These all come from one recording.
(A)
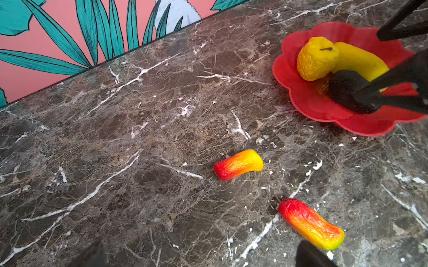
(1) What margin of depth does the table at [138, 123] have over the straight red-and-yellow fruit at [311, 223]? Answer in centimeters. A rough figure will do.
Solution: 13 cm
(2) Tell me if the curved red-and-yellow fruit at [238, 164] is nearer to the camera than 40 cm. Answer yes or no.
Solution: Yes
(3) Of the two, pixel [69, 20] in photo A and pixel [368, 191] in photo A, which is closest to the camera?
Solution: Pixel [368, 191] in photo A
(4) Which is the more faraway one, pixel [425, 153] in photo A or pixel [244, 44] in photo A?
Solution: Pixel [244, 44] in photo A
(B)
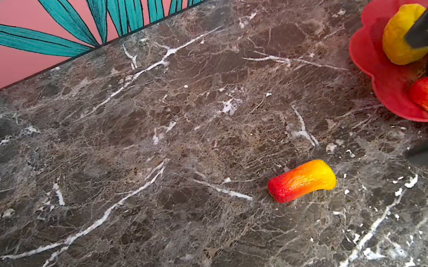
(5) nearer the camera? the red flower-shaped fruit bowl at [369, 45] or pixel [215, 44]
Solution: The red flower-shaped fruit bowl at [369, 45]
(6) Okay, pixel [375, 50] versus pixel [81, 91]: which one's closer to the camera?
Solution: Pixel [375, 50]
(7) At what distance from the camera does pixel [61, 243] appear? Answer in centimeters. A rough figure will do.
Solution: 37 cm
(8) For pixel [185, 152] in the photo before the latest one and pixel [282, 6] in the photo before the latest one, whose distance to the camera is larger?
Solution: Pixel [282, 6] in the photo before the latest one
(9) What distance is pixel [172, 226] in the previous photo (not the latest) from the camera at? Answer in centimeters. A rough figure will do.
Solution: 30 cm
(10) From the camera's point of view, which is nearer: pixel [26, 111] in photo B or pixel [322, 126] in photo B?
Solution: Pixel [322, 126] in photo B
